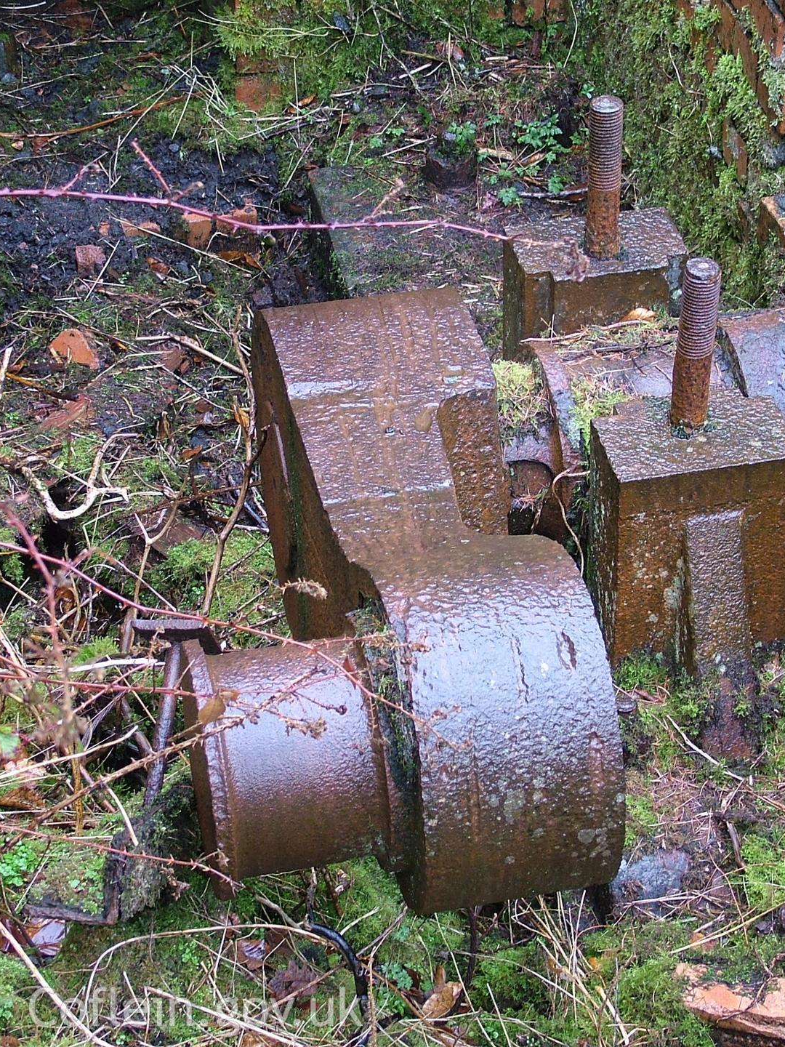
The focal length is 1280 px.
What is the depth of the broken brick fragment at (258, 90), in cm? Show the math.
Edge pixels: (234, 92), (282, 92)
Actual span ≈ 20.0 cm
Span in the image = 282 − 234 = 48 px
Depth = focal length × actual span / span in the image = 1280 × 20.0 / 48 = 533.3 cm
